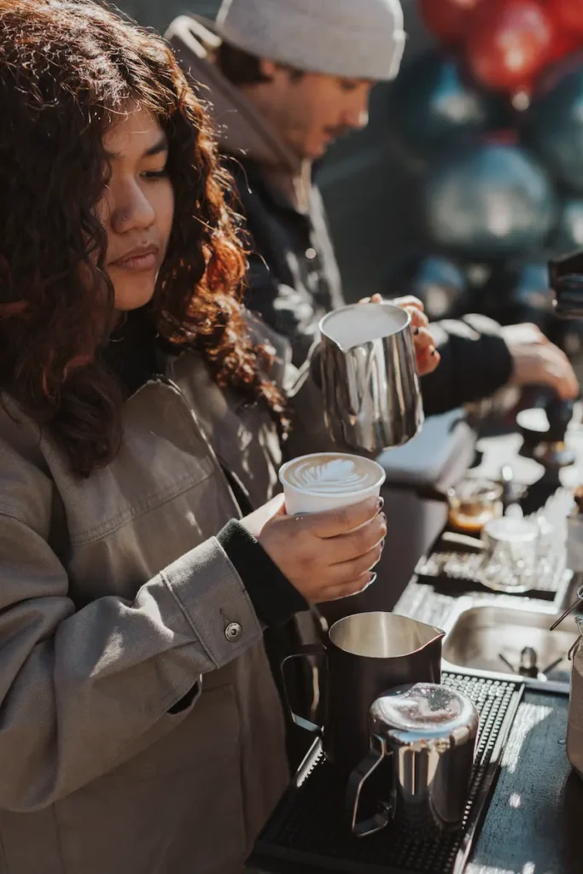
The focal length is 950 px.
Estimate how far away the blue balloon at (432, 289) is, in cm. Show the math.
Edges: (405, 264), (462, 304)
Actual span ≈ 30.5 cm
Span in pixels = √((462 - 405)² + (304 - 264)²) = 70 px
Distance = focal length · actual span / span in pixels = 950 · 30.5 / 70 = 413.9 cm
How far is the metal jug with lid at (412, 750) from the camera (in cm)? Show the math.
Edges: (416, 683), (416, 830)
Actual span ≈ 15.4 cm
Span in pixels = 830 - 683 = 147 px
Distance = focal length · actual span / span in pixels = 950 · 15.4 / 147 = 99.5 cm
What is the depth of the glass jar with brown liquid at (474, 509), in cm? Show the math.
Edges: (474, 478), (474, 534)
Actual span ≈ 11.1 cm
Span in pixels = 534 - 478 = 56 px
Distance = focal length · actual span / span in pixels = 950 · 11.1 / 56 = 188.3 cm
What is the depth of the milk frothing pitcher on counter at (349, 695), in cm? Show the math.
Edges: (443, 633), (325, 753)
Actual span ≈ 19.6 cm
Span in pixels = √((443 - 325)² + (753 - 633)²) = 168 px
Distance = focal length · actual span / span in pixels = 950 · 19.6 / 168 = 110.8 cm
